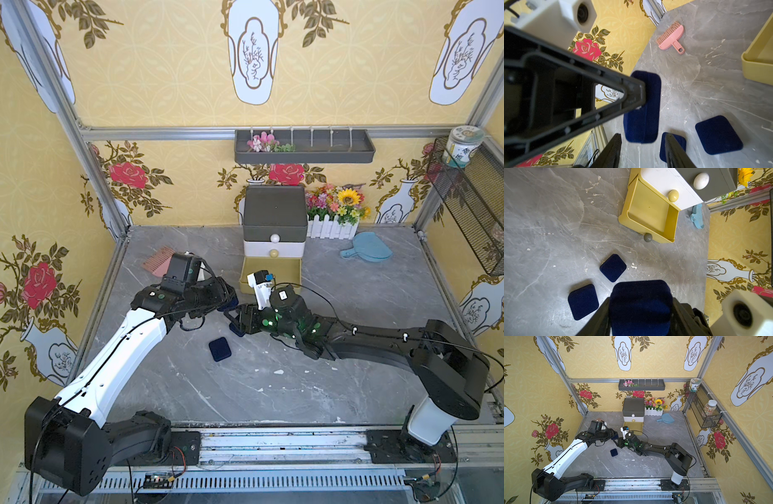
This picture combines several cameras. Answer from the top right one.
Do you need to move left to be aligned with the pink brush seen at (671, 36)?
Nope.
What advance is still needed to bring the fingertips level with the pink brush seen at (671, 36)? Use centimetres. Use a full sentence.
Counting only the direction the gripper points, the pink brush seen at (671, 36) is ahead of the jaw tips by 40.0 centimetres.
